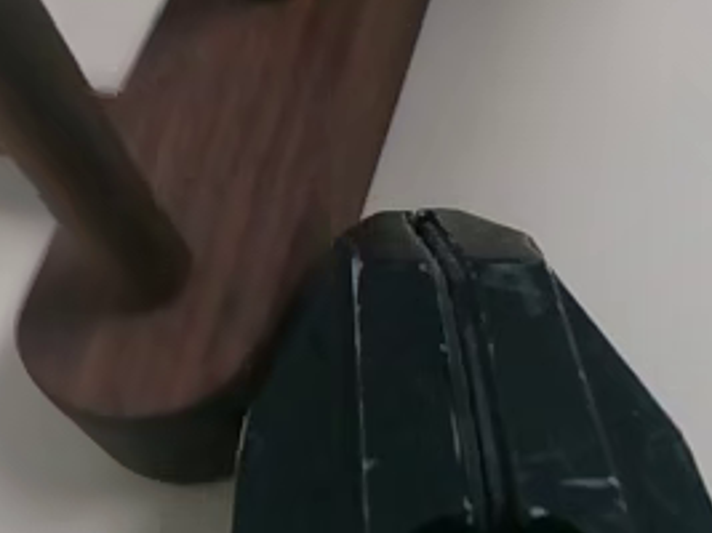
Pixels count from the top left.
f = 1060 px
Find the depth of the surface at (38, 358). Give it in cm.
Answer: 9
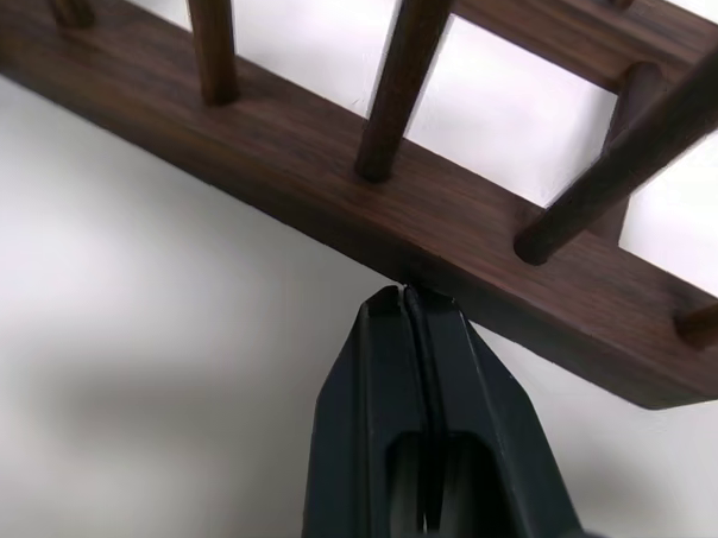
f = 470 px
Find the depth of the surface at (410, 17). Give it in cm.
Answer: 6
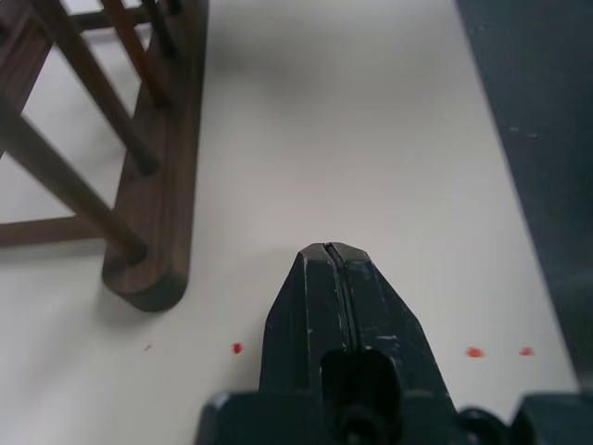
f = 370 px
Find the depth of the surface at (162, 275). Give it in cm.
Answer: 12
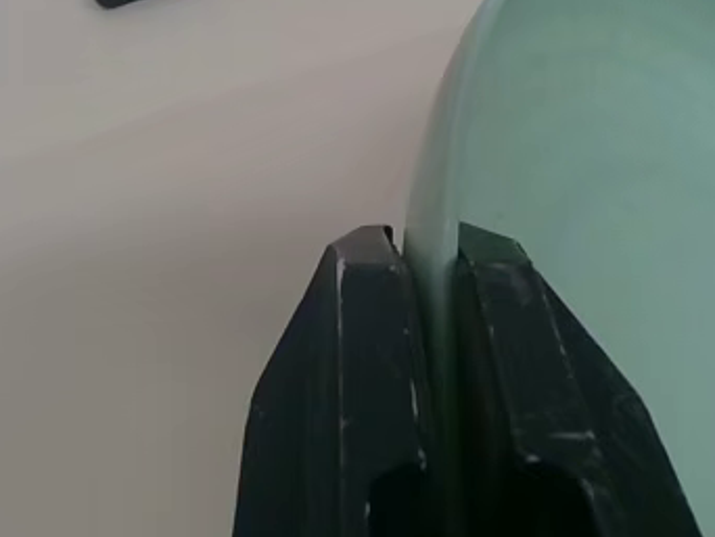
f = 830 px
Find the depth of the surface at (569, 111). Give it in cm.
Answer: 16
